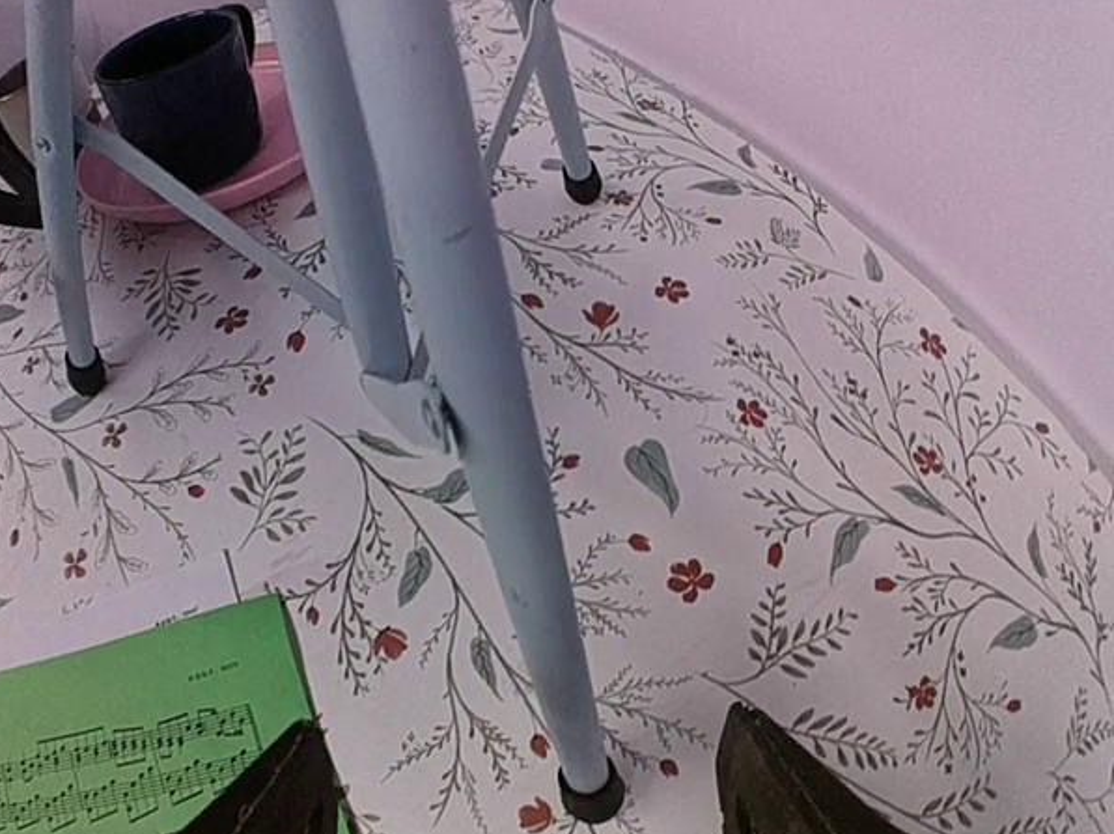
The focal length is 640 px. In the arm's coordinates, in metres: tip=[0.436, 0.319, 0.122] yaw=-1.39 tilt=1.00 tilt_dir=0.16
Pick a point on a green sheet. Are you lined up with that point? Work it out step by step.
Green sheet: pixel (62, 765)
Spot straight below the gripper: (515, 767)
Gap right in the image ≈ -0.173 m
Gap up in the image ≈ -0.019 m
Image right, in the arm's axes = (cos(yaw), sin(yaw)) = (cos(-1.39), sin(-1.39)) = (0.180, -0.984)
Image up, in the arm's axes = (-sin(yaw), cos(yaw)) = (0.984, 0.180)
Move = gap right × image right + gap up × image up = -0.173 × (0.180, -0.984) + (-0.019) × (0.984, 0.180) = (-0.050, 0.167) m
New position = tip + move = (0.436, 0.319) + (-0.050, 0.167) = (0.386, 0.486) m
Distance to move = √((-0.050)² + 0.167²) = 0.174 m
Lined up (within 0.02 m)? 0.174 ≥ 0.02, so no
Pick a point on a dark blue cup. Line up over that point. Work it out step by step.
Dark blue cup: pixel (178, 92)
Spot straight below the gripper: (515, 767)
Gap right in the image ≈ -0.176 m
Gap up in the image ≈ 0.288 m
Image right, in the arm's axes = (cos(yaw), sin(yaw)) = (cos(-1.39), sin(-1.39)) = (0.180, -0.984)
Image up, in the arm's axes = (-sin(yaw), cos(yaw)) = (0.984, 0.180)
Move = gap right × image right + gap up × image up = -0.176 × (0.180, -0.984) + 0.288 × (0.984, 0.180) = (0.252, 0.225) m
New position = tip + move = (0.436, 0.319) + (0.252, 0.225) = (0.688, 0.544) m
Distance to move = √(0.252² + 0.225²) = 0.338 m
Lined up before moving (within 0.02 m)? 0.338 ≥ 0.02, so no
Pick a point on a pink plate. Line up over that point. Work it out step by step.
Pink plate: pixel (112, 191)
Spot straight below the gripper: (515, 767)
Gap right in the image ≈ -0.247 m
Gap up in the image ≈ 0.292 m
Image right, in the arm's axes = (cos(yaw), sin(yaw)) = (cos(-1.39), sin(-1.39)) = (0.180, -0.984)
Image up, in the arm's axes = (-sin(yaw), cos(yaw)) = (0.984, 0.180)
Move = gap right × image right + gap up × image up = -0.247 × (0.180, -0.984) + 0.292 × (0.984, 0.180) = (0.243, 0.296) m
New position = tip + move = (0.436, 0.319) + (0.243, 0.296) = (0.679, 0.615) m
Distance to move = √(0.243² + 0.296²) = 0.383 m
Lined up before moving (within 0.02 m)? 0.383 ≥ 0.02, so no
